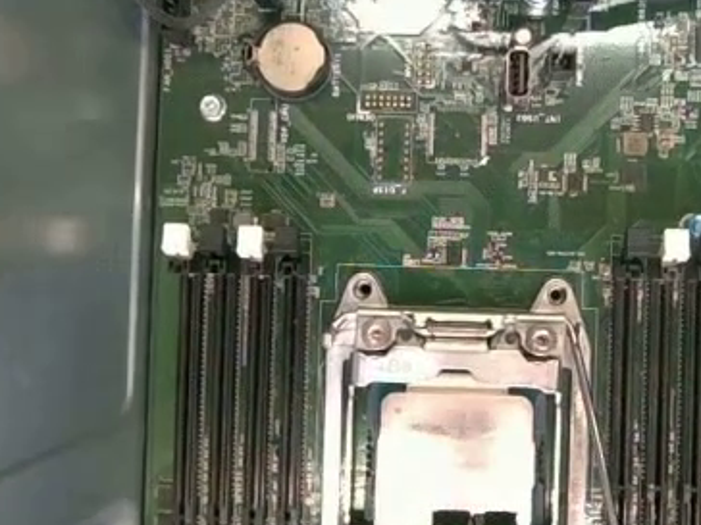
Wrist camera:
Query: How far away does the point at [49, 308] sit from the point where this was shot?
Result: approximately 18.1 centimeters
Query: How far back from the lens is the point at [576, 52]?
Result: approximately 21.5 centimeters
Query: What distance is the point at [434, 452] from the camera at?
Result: approximately 21.1 centimeters
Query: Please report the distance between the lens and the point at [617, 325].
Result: approximately 21.0 centimeters
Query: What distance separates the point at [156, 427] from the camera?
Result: approximately 22.9 centimeters
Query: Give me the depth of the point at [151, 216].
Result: approximately 23.2 centimeters
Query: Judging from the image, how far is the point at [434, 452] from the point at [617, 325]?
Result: approximately 6.3 centimeters
